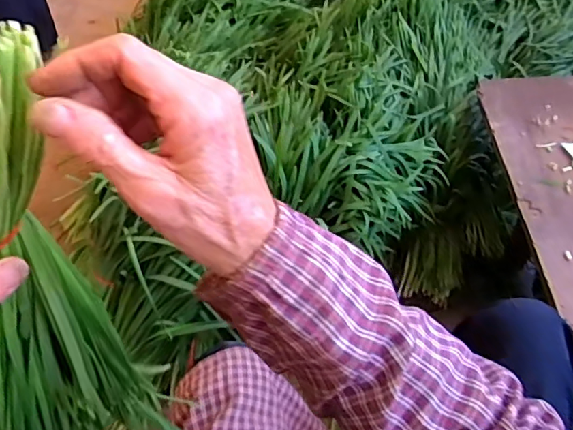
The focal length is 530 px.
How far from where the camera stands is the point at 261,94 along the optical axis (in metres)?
0.82

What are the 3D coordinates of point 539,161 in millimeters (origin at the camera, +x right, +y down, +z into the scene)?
(360, -76, 718)

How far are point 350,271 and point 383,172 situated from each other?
474 mm

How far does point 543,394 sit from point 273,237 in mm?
387

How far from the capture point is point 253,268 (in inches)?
10.04

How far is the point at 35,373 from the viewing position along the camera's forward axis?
1.222 feet

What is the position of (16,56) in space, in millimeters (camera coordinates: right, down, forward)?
(-126, -75, 252)

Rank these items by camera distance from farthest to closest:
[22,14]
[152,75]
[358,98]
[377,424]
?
[22,14], [358,98], [377,424], [152,75]

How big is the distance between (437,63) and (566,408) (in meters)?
0.55

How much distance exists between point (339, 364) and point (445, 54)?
70.3 centimetres

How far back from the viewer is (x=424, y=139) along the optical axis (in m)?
0.81

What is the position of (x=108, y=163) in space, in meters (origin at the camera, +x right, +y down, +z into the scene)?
(-0.075, -0.022, 0.228)

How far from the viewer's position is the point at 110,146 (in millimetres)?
229

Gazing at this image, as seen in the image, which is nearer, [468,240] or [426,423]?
[426,423]

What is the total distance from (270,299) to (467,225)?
2.415 ft

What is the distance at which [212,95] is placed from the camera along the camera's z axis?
0.777 ft

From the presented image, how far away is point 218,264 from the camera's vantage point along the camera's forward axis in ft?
0.84

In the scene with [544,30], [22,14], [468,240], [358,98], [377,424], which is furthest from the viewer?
[22,14]

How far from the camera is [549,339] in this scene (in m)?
0.50

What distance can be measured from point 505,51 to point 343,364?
3.009ft

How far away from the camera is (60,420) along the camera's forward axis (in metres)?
0.41

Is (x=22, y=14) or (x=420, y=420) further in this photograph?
(x=22, y=14)

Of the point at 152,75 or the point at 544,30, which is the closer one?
the point at 152,75
